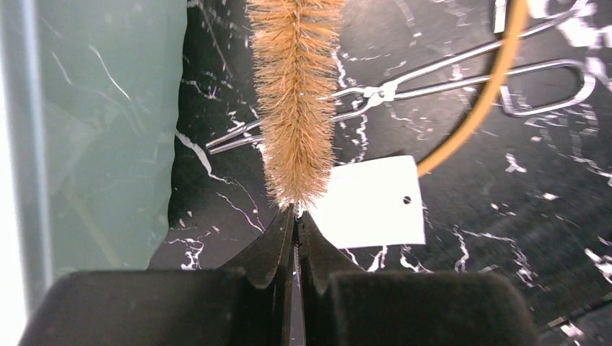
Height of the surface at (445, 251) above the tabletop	0.0 in.
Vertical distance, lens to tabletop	8.3 in.
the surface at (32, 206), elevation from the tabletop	0.6 in.
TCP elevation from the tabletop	3.0 in.
